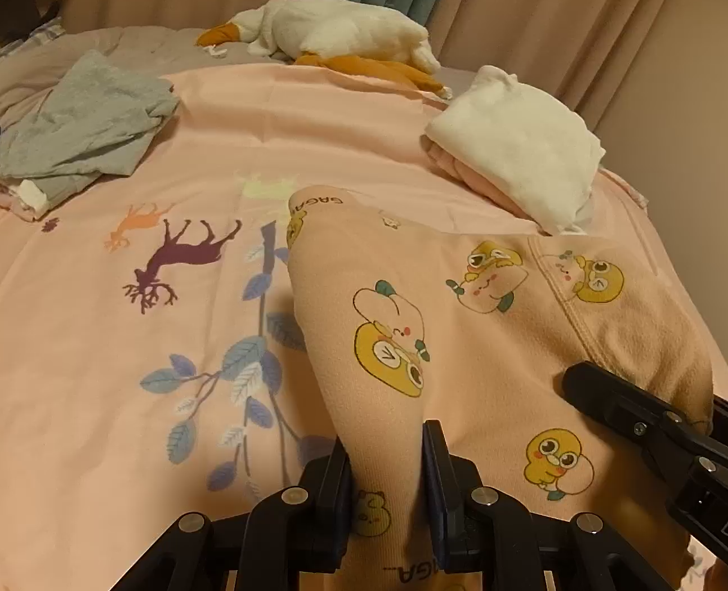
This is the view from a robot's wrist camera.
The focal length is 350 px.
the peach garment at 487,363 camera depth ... 14 cm
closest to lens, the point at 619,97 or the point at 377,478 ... the point at 377,478
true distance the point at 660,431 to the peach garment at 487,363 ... 8 cm
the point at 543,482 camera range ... 10 cm
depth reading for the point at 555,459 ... 10 cm
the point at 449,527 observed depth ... 6 cm
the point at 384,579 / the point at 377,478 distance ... 3 cm
